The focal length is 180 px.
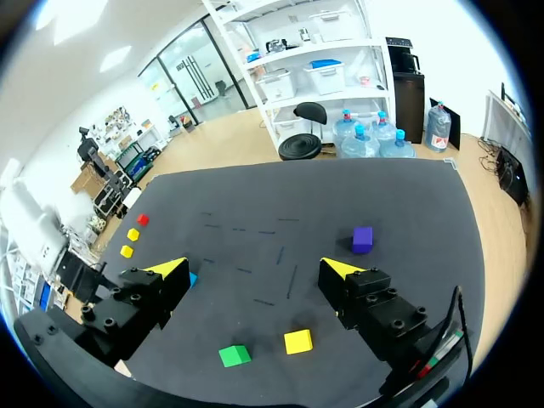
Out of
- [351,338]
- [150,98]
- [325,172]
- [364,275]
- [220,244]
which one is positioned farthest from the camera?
[150,98]

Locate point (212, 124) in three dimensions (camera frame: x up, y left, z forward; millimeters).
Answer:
(1593, 1047, 3577)

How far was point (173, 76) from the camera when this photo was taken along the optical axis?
2979mm

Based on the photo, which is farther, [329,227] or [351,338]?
[329,227]

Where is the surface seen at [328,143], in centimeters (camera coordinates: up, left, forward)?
(46.5, -57.8, 140.4)

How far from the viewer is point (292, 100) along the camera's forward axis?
1.265 m

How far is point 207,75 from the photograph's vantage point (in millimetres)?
2923

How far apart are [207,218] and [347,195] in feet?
1.069

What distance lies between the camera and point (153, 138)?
3844 millimetres

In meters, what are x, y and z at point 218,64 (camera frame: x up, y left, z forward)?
(2.581, 0.800, 2.695)

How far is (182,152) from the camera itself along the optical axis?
10.248 feet

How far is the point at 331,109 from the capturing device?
1374mm

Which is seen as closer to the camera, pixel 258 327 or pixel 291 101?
pixel 258 327

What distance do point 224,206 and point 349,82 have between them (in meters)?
1.492

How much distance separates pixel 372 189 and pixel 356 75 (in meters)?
1.503

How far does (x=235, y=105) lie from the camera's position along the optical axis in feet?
11.072

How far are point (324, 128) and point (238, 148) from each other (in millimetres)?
1247

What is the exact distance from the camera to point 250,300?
0.850 feet

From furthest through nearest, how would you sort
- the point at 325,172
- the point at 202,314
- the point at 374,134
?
the point at 374,134 > the point at 325,172 > the point at 202,314

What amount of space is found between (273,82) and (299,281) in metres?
1.418

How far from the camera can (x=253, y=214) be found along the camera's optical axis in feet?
1.269

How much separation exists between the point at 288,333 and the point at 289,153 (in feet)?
3.617

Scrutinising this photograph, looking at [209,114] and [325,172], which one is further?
[209,114]
